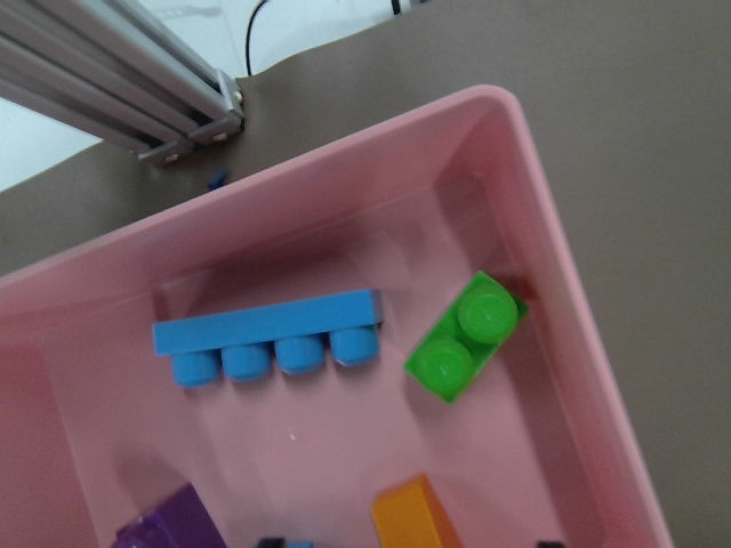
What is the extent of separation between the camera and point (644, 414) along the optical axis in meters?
0.28

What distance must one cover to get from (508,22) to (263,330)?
8.79 inches

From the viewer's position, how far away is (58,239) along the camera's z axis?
0.35 m

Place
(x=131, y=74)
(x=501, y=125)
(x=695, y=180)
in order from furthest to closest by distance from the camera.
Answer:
(x=695, y=180) → (x=131, y=74) → (x=501, y=125)

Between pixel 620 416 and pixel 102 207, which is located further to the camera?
pixel 102 207

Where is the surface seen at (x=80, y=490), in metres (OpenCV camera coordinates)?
(-0.185, 0.141, 0.340)

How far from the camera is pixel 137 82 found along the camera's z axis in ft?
0.81

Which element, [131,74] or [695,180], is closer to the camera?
[131,74]

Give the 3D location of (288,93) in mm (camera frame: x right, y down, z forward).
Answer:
(-48, -110, 323)

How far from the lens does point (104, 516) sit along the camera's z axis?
337 mm

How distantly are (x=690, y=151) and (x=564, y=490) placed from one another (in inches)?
7.69

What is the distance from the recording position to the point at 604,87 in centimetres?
29.2

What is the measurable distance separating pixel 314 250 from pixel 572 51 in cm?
18.5

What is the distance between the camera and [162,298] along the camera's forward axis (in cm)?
33.4

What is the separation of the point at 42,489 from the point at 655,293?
0.37 meters

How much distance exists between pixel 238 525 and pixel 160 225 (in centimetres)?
19.6

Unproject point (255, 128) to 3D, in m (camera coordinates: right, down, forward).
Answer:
(-0.069, -0.089, 0.325)

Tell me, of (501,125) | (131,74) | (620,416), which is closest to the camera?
(620,416)

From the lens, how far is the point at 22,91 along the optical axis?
0.725ft

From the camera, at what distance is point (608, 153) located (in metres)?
0.29

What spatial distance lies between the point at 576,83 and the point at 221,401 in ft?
0.91

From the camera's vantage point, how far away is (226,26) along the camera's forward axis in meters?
0.45

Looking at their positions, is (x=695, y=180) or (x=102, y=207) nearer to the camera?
(x=695, y=180)
